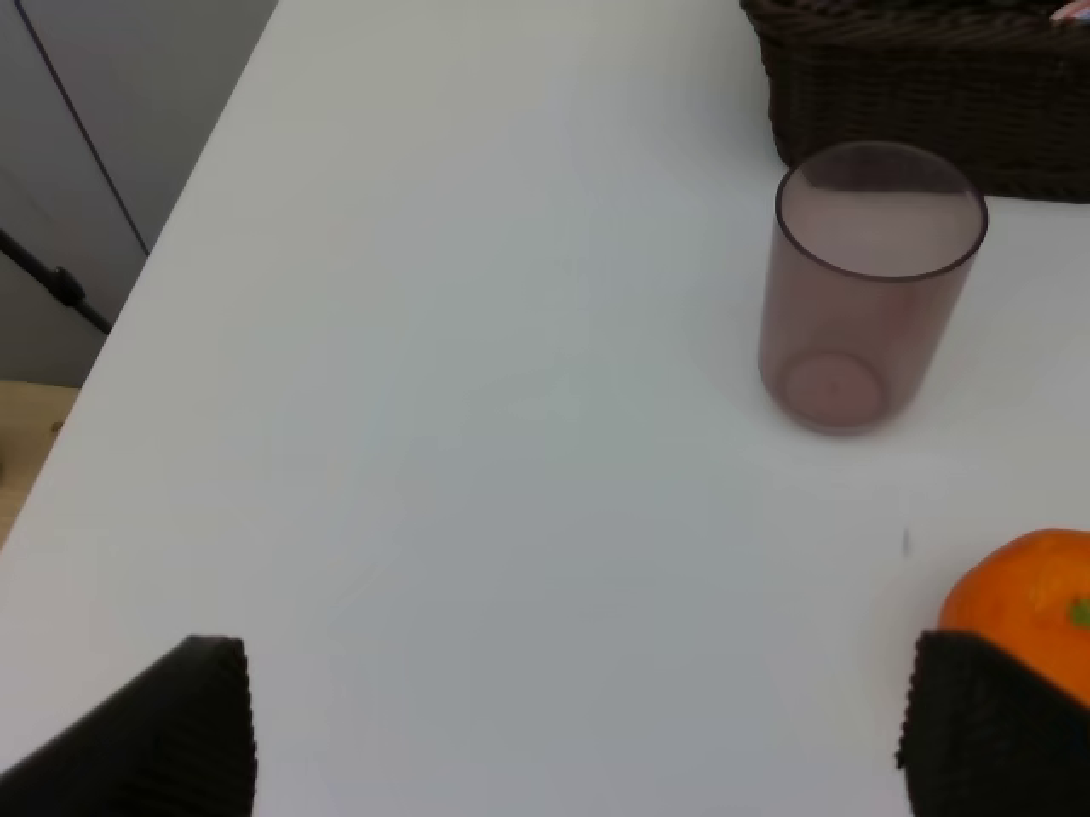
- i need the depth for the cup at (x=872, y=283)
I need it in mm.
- 338 mm
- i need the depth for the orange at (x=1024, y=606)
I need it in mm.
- 318 mm
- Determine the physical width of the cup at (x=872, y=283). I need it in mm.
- 68 mm
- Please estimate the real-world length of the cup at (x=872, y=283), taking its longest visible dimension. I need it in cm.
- 11.2 cm
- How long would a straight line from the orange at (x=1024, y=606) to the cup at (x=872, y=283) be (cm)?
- 11.1 cm
